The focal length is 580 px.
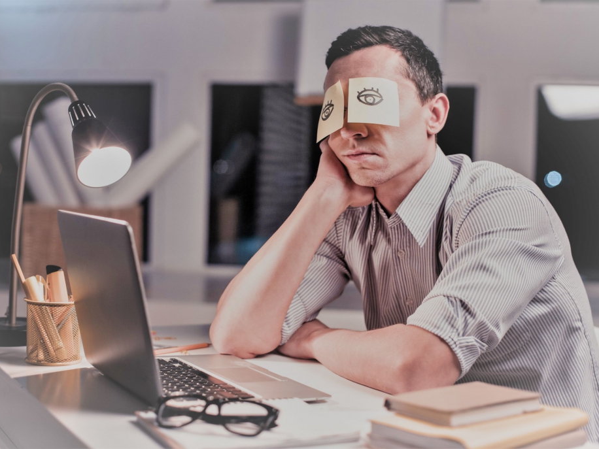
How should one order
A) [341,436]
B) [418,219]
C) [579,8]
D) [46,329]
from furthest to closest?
[579,8]
[418,219]
[46,329]
[341,436]

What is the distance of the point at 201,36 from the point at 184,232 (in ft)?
4.51

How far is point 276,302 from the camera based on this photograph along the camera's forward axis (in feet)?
3.73

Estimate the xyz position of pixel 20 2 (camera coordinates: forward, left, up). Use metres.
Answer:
(4.11, 1.99, 1.59)

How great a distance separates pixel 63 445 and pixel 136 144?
3.64m

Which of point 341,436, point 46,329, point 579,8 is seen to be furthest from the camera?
point 579,8

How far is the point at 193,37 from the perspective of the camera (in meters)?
4.06

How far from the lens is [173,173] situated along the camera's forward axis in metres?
4.03

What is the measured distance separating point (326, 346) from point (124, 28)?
3700 millimetres

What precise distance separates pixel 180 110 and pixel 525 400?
3.72m

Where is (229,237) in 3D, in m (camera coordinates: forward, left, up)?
(4.18, 0.50, -0.09)

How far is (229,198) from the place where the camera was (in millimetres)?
4160

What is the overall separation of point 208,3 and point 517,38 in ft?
6.86

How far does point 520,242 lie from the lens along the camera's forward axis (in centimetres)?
94

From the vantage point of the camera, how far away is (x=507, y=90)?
3842 millimetres

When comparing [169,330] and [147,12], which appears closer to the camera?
[169,330]

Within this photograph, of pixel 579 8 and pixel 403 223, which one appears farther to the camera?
pixel 579 8

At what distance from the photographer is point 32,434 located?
82cm

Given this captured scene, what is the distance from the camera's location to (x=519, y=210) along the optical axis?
3.26 feet

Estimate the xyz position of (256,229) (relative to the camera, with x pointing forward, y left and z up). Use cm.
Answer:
(418, 31, -3)

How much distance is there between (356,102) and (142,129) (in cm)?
327

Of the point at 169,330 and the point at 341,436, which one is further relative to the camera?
the point at 169,330

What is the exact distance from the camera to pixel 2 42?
4.17m
